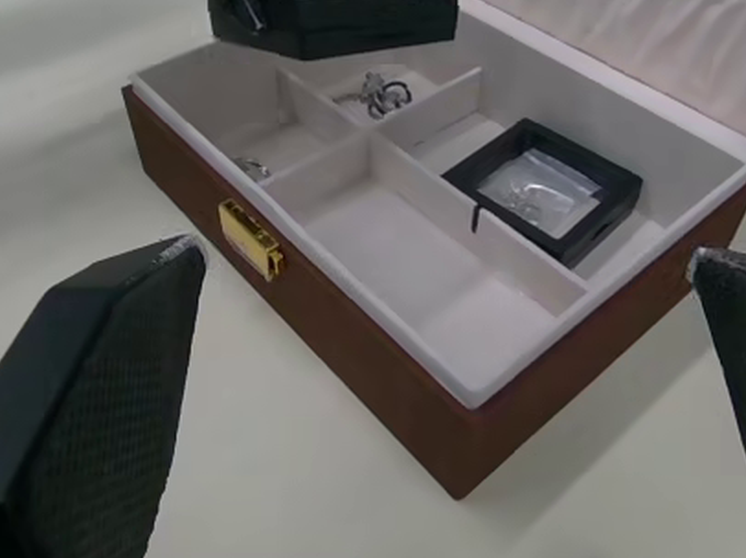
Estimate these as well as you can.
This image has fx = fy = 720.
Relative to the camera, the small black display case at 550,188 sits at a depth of 33.4 centimeters.
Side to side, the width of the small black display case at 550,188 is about 7.2 centimeters.
